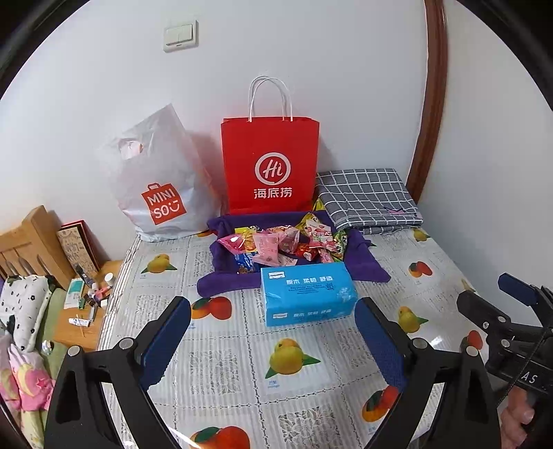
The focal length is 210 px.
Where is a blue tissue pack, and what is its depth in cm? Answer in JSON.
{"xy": [300, 293], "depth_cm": 32.0}
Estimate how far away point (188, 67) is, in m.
0.36
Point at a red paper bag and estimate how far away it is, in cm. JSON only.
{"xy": [269, 155], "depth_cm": 45.5}
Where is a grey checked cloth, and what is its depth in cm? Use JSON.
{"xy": [369, 200], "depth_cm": 57.9}
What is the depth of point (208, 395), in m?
0.23
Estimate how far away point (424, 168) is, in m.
0.61
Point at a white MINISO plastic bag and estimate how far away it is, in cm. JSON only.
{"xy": [160, 183], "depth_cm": 40.2}
